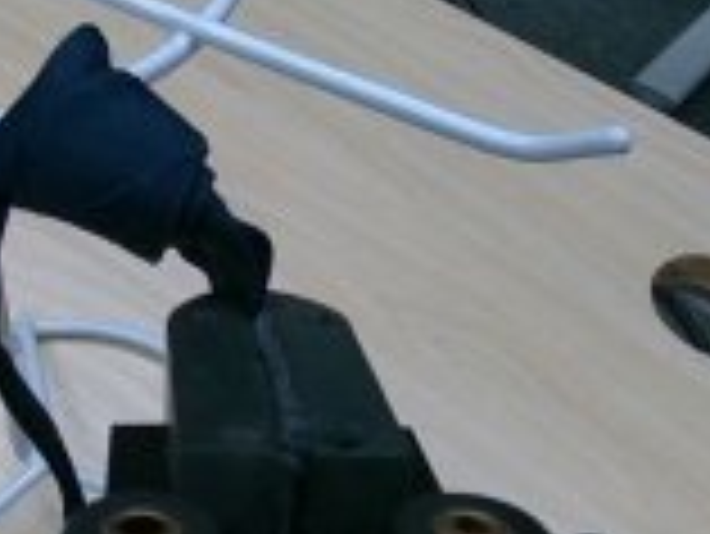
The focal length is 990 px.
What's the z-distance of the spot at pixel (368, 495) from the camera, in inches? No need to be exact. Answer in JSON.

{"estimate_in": 3}

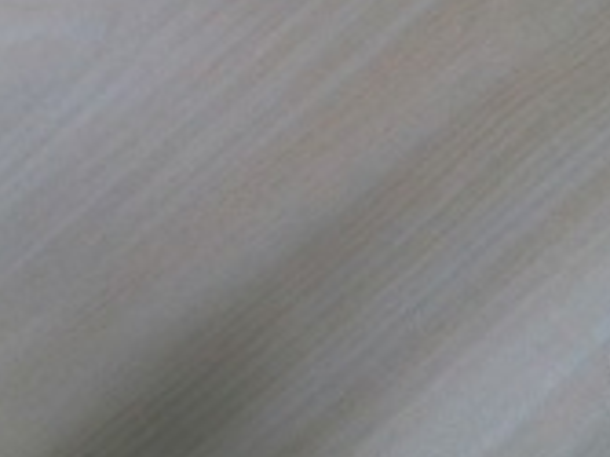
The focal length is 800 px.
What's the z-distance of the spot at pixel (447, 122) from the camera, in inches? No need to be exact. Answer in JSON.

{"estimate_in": 7}

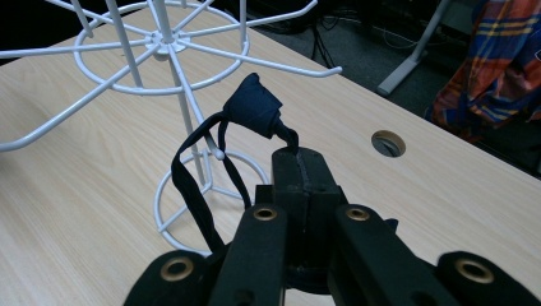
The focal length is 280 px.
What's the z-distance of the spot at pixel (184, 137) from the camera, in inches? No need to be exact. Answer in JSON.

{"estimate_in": 15}

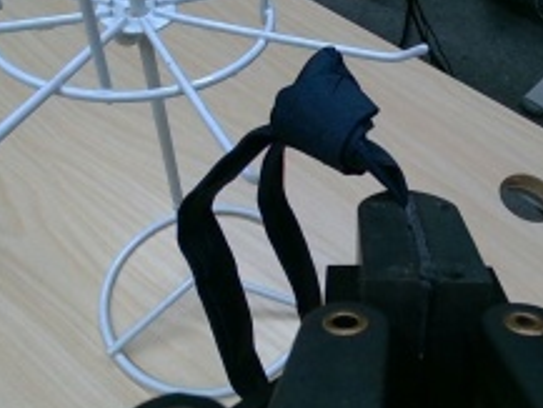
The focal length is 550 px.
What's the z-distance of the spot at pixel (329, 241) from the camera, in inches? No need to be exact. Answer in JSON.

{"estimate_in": 15}

